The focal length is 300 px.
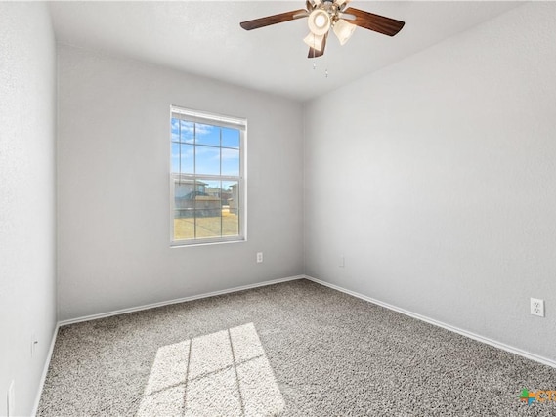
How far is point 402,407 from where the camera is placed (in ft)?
5.30

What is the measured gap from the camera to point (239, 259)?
379 cm

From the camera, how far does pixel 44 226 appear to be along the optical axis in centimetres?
210

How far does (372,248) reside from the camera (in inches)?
130

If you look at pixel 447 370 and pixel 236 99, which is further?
pixel 236 99

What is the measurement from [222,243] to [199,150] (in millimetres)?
1120

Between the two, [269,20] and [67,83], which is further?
[67,83]

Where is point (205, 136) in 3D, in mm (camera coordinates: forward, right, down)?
(3609, -843, -848)

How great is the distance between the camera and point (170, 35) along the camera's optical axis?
262 cm

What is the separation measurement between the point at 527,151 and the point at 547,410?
162 centimetres

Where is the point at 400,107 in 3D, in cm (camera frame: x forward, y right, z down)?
(300, 122, -100)

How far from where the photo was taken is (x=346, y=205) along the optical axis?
12.0 feet

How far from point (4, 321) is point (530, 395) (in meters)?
2.59

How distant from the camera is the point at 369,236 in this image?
11.0 ft

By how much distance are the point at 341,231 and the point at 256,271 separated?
120 cm

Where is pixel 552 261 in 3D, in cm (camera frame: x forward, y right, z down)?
(199, 186, 36)

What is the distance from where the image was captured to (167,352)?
7.44ft

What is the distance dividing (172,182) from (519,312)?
3316 millimetres

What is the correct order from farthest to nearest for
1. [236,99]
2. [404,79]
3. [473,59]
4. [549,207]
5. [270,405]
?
[236,99]
[404,79]
[473,59]
[549,207]
[270,405]

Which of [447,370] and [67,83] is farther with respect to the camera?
[67,83]

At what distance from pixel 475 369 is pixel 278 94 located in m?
3.51

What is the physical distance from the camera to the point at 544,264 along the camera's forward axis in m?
2.03

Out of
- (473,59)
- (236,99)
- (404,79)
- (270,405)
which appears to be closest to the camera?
(270,405)
